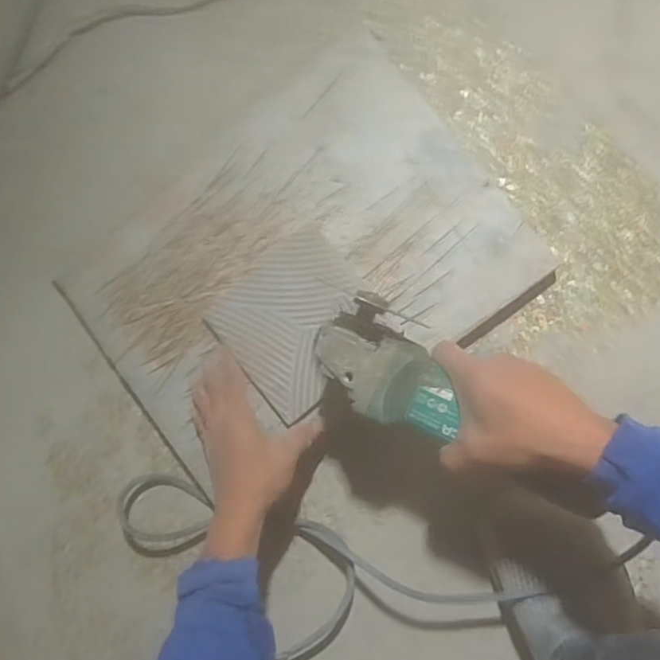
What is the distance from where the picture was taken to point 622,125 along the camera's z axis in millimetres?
553

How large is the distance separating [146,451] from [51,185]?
1.060ft

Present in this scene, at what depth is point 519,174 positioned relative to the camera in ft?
1.847

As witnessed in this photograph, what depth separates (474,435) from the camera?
387mm

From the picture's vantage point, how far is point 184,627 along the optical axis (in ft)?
1.210

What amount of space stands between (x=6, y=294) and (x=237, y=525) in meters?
0.406

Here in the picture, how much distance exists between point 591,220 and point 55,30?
64.7 cm

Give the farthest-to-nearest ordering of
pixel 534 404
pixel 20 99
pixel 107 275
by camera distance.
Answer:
1. pixel 20 99
2. pixel 107 275
3. pixel 534 404

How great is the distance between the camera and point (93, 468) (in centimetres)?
59.8

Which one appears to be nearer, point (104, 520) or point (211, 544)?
point (211, 544)

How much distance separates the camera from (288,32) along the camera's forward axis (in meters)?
0.599

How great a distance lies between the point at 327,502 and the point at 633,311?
0.360 meters

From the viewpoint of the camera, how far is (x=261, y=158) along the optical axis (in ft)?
1.897

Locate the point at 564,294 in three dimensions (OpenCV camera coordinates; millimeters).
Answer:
(235, -35, 544)

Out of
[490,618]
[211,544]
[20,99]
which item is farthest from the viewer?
[20,99]

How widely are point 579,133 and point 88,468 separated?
0.634m

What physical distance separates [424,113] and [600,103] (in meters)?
0.176

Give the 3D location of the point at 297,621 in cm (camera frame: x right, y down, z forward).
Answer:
(-3.3, 29.8, 53.4)

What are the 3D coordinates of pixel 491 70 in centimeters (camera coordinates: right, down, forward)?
(16.8, -26.9, 57.8)

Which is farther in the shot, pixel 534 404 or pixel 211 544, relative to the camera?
pixel 211 544

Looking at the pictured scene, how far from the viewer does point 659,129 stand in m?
0.546

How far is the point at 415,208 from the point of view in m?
0.554

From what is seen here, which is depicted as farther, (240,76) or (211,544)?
(240,76)
